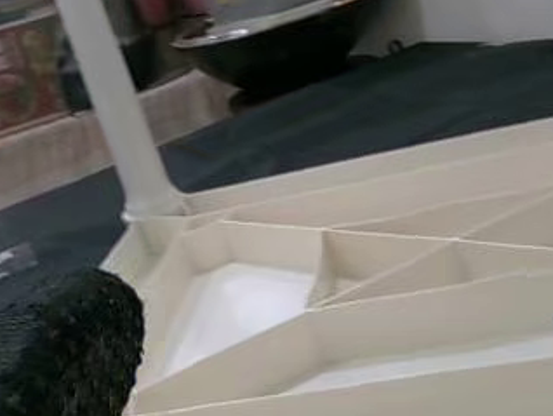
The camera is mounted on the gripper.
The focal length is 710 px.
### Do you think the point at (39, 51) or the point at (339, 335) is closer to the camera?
The point at (339, 335).

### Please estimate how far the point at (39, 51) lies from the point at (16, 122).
132 mm.

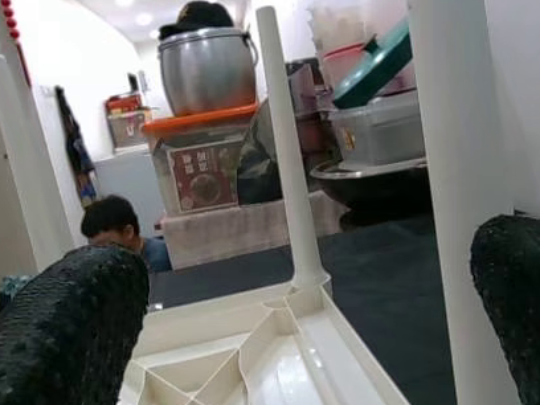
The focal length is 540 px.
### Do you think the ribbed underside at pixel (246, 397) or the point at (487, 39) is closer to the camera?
The point at (487, 39).

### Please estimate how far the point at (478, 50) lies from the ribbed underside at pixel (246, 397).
393 mm.

